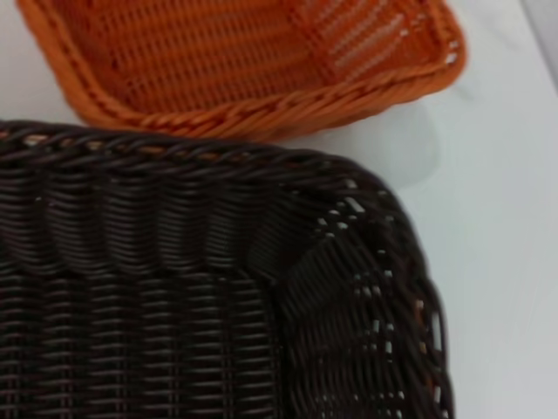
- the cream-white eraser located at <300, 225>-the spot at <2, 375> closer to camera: Not in this picture.
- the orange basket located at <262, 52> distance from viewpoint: 32.8 centimetres.
